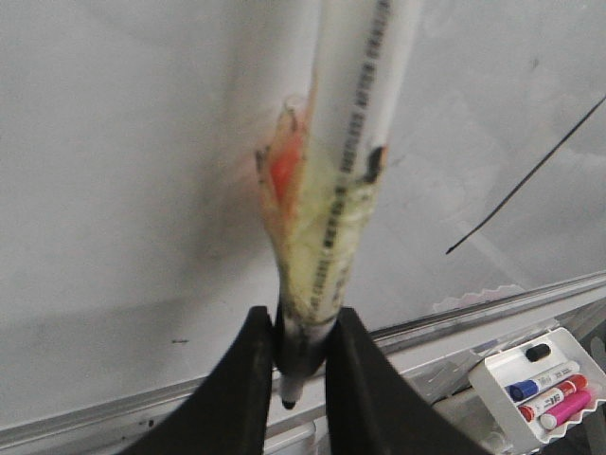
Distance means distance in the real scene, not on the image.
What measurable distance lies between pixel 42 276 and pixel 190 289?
0.121ft

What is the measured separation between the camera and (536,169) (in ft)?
0.595

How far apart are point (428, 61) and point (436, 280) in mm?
131

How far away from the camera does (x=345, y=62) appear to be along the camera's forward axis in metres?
0.070

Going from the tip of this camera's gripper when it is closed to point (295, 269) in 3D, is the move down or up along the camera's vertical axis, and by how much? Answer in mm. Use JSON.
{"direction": "up", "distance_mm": 21}

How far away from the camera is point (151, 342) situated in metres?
0.130

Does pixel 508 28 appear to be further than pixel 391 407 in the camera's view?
Yes

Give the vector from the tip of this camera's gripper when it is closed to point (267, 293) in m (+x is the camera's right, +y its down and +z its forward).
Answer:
(-0.011, -0.007, 0.027)

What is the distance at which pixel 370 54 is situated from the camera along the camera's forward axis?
0.069 metres

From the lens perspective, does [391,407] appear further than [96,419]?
No

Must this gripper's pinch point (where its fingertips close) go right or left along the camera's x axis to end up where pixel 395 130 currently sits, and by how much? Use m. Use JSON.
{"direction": "right", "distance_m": 0.024}

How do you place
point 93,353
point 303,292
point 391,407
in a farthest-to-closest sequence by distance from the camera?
1. point 93,353
2. point 303,292
3. point 391,407

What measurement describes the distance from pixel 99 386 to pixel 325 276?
8.2cm

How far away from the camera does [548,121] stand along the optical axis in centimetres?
15.8

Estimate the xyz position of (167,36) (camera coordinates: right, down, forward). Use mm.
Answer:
(-21, -26, 72)

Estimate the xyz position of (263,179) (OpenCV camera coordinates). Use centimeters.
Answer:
(-0.8, -0.6, 9.6)

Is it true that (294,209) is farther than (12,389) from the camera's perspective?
No

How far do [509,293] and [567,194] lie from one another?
4.03 inches

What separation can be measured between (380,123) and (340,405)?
0.054 metres

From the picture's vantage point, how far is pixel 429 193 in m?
0.151

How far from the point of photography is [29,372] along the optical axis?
11.2 centimetres

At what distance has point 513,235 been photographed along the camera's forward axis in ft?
0.738

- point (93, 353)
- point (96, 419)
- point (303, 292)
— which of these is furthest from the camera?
point (96, 419)

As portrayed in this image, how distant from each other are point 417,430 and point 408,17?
0.073 m

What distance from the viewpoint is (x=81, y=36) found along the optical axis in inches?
2.61

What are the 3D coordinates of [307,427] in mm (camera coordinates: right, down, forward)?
(2, 135, 289)

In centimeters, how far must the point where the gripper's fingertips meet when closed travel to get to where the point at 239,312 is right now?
3.3
